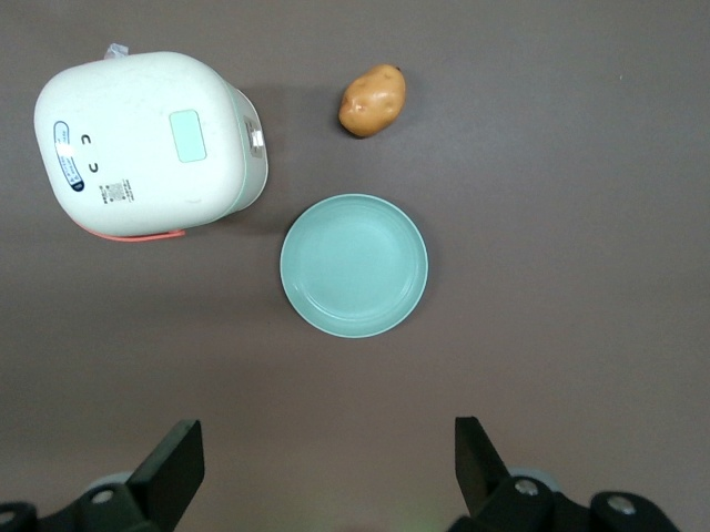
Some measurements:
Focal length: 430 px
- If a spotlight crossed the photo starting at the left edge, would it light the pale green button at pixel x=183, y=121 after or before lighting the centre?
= before
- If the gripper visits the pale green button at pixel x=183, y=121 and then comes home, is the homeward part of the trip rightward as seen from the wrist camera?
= yes
